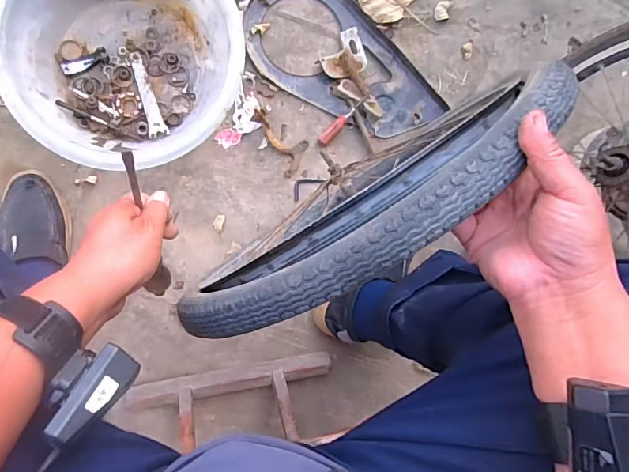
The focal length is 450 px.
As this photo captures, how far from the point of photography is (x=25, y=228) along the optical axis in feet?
1.998

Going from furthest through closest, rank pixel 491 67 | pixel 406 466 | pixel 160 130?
1. pixel 491 67
2. pixel 160 130
3. pixel 406 466

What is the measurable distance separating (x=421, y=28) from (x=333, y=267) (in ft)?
2.140

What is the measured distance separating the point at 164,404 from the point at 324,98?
21.95 inches

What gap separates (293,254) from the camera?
371mm

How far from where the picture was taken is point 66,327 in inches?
11.41

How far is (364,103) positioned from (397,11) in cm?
18.3

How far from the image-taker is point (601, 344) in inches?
11.83

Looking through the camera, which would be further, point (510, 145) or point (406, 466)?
point (406, 466)

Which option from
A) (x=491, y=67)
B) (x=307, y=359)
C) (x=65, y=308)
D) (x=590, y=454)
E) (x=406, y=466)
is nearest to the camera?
(x=590, y=454)

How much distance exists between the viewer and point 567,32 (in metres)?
0.886

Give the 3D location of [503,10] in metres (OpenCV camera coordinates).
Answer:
(0.346, -0.417, 0.849)

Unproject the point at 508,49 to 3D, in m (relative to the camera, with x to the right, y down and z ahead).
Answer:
(0.357, -0.348, 0.860)

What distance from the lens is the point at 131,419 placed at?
2.325 feet

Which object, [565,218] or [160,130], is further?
[160,130]

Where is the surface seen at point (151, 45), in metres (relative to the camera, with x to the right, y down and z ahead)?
(-0.260, -0.304, 0.677)

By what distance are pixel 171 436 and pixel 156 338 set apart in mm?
151

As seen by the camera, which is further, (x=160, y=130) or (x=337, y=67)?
(x=337, y=67)

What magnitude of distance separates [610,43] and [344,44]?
0.391 meters

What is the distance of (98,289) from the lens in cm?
31.7

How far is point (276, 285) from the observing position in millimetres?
336

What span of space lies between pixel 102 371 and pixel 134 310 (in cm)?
41.3

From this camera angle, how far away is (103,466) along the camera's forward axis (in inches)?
13.78
